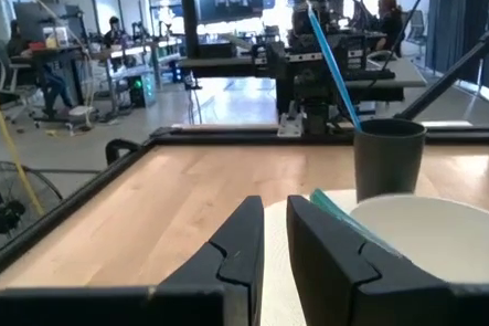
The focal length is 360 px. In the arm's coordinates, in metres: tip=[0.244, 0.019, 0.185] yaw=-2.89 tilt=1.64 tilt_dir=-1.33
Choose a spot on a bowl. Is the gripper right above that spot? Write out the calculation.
Bowl: pixel (445, 241)
Going straight down, the gripper lands: below the image
Offset right in the image ≈ 0.181 m
Offset up in the image ≈ 0.203 m
Image right, in the arm's axes = (cos(yaw), sin(yaw)) = (cos(-2.89), sin(-2.89)) = (-0.969, -0.249)
Image up, in the arm's axes = (-sin(yaw), cos(yaw)) = (0.249, -0.969)
Move = offset right · image right + offset up · image up = 0.181 · (-0.969, -0.249) + 0.203 · (0.249, -0.969) = (-0.125, -0.242) m
Goal = tip + move = (0.244, 0.019) + (-0.125, -0.242) = (0.119, -0.223) m
Distance to move = √((-0.125)² + (-0.242)²) = 0.272 m
Lined up (within 0.02 m)? 0.272 ≥ 0.02, so no
